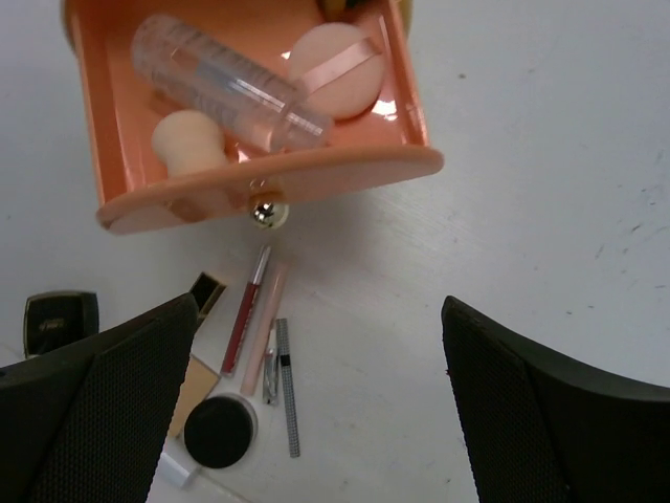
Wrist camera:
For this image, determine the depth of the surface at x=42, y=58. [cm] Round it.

about 47 centimetres

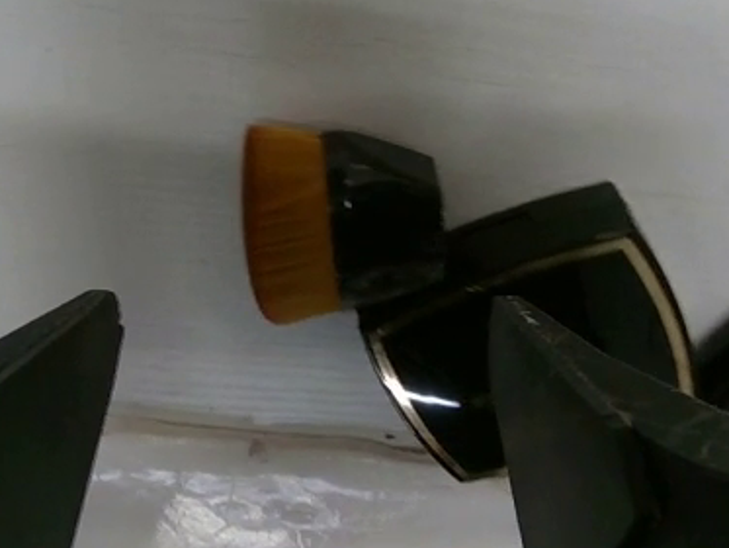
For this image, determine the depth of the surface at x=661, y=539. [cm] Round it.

about 7 centimetres

